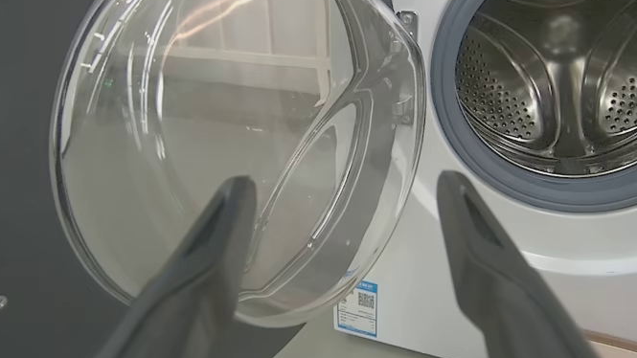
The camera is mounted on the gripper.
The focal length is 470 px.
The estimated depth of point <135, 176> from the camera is 281 millimetres.
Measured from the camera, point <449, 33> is 526 millimetres away.
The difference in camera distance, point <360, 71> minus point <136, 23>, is 154 millimetres.
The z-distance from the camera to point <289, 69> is 356 millimetres.
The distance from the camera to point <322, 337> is 808 millimetres.
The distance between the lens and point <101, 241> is 291 millimetres.
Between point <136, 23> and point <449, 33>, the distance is 374 millimetres.
